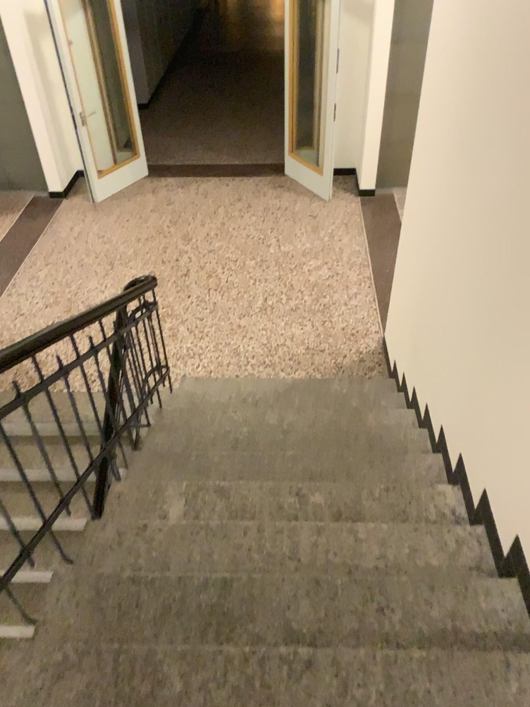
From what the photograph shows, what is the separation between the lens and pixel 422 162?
3369 millimetres

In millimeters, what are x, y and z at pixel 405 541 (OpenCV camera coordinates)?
(542, 746, 2229)

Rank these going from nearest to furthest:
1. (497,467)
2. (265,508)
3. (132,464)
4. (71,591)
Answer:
(71,591) → (497,467) → (265,508) → (132,464)

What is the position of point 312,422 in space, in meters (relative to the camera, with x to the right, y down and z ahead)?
(0.28, 0.44, 3.36)

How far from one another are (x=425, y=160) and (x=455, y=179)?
656mm

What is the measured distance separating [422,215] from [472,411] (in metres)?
1.44

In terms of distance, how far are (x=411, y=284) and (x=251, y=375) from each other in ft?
4.25

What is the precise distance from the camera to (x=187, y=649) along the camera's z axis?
1679mm

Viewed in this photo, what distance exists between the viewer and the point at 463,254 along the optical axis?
2.55 meters

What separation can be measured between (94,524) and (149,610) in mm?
616

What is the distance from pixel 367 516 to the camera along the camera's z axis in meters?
2.39

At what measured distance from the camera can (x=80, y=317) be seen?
2418 millimetres

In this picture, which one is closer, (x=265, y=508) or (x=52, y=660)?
(x=52, y=660)

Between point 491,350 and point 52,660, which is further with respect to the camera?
point 491,350

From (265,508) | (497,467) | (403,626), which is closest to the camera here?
(403,626)

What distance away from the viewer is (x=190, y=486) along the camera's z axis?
8.64 feet

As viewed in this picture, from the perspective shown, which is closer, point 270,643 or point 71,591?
point 270,643

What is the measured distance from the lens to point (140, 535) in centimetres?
229

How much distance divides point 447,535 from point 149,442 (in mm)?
1585

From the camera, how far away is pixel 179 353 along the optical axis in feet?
15.0

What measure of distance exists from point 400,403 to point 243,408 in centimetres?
100

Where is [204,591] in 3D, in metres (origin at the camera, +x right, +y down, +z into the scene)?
(-0.20, 0.82, 1.95)

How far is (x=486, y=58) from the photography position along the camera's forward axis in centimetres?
229
